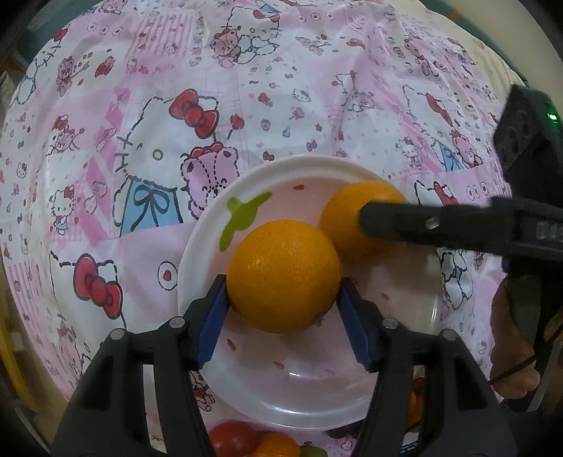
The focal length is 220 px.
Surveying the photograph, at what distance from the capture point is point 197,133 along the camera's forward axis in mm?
151

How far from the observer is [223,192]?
12.9 cm

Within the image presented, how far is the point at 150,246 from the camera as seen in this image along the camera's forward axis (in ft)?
0.404

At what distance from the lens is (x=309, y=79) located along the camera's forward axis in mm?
176

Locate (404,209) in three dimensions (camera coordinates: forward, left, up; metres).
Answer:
(0.091, -0.058, 0.008)

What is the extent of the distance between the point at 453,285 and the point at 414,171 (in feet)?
0.399

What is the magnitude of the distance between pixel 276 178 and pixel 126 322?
0.144m

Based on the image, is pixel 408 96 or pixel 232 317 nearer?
pixel 232 317

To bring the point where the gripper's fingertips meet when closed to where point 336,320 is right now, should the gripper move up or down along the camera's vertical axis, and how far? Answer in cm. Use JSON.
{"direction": "down", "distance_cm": 3.5}

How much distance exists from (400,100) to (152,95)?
11.35 inches

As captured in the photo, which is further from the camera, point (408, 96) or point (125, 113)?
point (408, 96)

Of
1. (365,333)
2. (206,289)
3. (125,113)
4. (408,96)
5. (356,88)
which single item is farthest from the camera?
(408,96)

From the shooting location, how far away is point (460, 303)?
0.508 feet

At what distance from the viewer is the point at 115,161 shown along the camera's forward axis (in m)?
0.131

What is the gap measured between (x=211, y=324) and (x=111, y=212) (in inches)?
4.56

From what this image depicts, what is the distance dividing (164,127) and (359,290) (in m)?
0.205

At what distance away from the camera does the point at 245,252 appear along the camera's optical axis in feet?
0.326

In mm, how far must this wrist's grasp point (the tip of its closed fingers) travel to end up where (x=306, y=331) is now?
44

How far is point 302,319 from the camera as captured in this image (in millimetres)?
93

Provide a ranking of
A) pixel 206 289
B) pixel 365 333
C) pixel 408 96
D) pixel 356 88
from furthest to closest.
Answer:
pixel 408 96 > pixel 356 88 > pixel 206 289 > pixel 365 333

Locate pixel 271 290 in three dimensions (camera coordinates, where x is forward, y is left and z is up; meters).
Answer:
(0.090, 0.005, -0.028)

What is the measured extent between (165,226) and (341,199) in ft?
0.371

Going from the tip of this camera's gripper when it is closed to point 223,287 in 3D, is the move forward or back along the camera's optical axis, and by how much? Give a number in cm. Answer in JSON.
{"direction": "back", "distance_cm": 2.6}

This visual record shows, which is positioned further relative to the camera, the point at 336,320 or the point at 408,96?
the point at 408,96

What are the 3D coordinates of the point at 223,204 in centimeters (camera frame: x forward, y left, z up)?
(12.9, 3.6, 1.3)

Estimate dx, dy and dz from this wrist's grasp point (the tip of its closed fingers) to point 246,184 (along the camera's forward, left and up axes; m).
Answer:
(0.005, 0.023, 0.061)

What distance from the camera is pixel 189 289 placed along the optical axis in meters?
0.112
